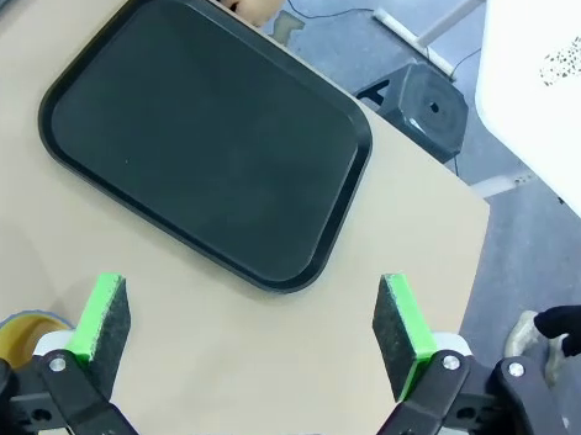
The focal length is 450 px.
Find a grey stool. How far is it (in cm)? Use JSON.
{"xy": [422, 104], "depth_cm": 131.2}
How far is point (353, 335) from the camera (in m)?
0.485
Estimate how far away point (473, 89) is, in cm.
206.4
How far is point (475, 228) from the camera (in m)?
0.610
